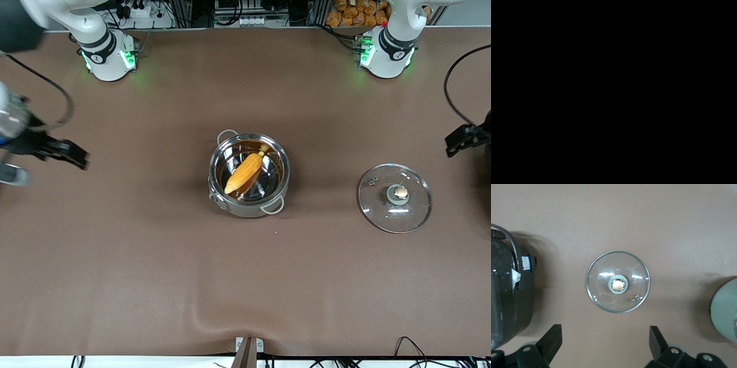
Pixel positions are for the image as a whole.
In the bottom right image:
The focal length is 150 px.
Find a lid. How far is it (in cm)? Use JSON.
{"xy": [600, 280], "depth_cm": 57.4}
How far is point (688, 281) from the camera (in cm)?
56.3
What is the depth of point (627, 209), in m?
0.54
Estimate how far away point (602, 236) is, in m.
0.55
